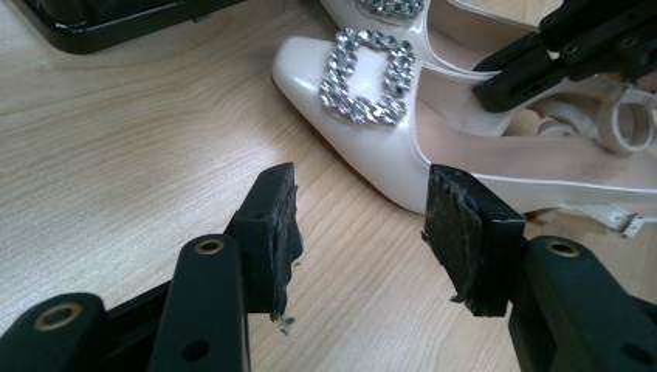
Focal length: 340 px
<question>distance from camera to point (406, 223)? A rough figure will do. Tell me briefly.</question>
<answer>That's 190 mm.</answer>
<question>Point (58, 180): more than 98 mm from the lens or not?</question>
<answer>Yes</answer>
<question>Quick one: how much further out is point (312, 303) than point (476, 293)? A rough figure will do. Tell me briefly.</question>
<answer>My estimate is 72 mm.</answer>
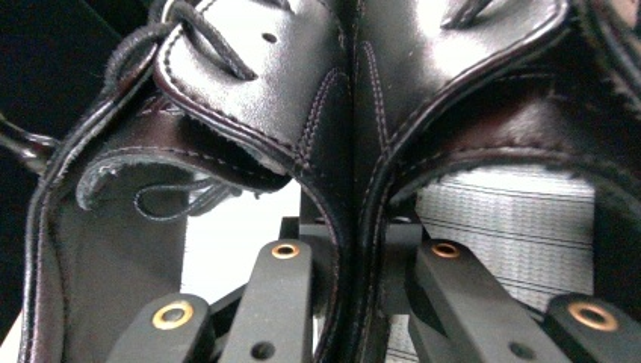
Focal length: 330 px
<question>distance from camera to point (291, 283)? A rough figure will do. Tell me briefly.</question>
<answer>That's 63 mm.</answer>
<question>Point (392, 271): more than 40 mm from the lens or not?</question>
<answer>Yes</answer>
